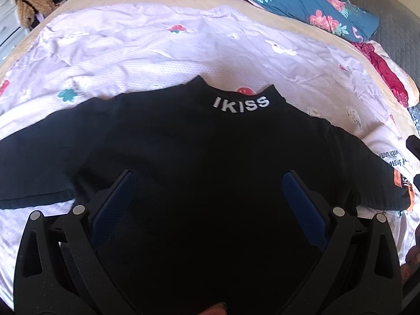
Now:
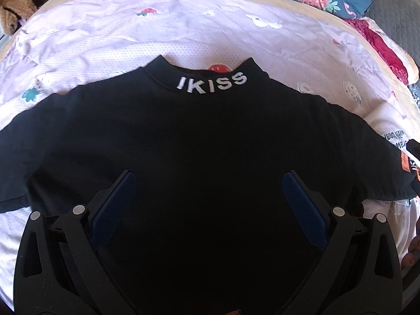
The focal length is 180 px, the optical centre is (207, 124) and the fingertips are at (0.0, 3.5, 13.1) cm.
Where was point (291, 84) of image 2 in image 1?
[302, 108]
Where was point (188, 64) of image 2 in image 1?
[221, 85]
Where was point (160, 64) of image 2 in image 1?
[199, 83]
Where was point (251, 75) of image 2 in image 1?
[272, 99]
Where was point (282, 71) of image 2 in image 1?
[295, 96]
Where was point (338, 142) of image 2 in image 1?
[338, 158]
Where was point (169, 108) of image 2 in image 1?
[207, 123]
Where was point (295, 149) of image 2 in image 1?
[304, 162]
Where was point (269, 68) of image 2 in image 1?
[285, 93]
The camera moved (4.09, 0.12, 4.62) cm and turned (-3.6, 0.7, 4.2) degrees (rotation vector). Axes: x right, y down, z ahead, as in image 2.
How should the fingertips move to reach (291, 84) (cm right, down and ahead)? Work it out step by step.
Match in image 1: (302, 108)
Lens distortion: too large to triangulate
Estimated depth ≈ 26.7 cm
Right of the camera ≈ 13.7 cm
Down from the camera ≈ -6.5 cm
Offset = (right, down, depth) − fingertips = (13.7, -6.5, 26.7) − (0.0, 3.5, 13.1) = (13.7, -10.0, 13.6) cm
Is that point where the fingertips would close? no
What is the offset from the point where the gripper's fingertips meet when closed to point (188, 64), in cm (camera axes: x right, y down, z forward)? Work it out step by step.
Match in image 1: (221, 85)
Lens distortion: small
Without the rotation = (221, 85) rotated by (3.6, -0.7, -4.2) degrees = (216, 72)
Shift in x = 216 − 188 = 28 px
Pixels from centre = 216 − 207 = 9 px
Depth = (focal length × move right − pixels from centre × move ahead) / shift = (180 × 4.09 − 9 × 4.62) / 28 = (736.2 − 41.58) / 28 = 694.62 / 28 = 24.8 cm
Right of the camera ≈ -2.7 cm
Down from the camera ≈ -8.6 cm
Offset = (right, down, depth) − fingertips = (-2.7, -8.6, 24.8) − (0.0, 3.5, 13.1) = (-2.7, -12.1, 11.7) cm
Is that point where the fingertips would close? no
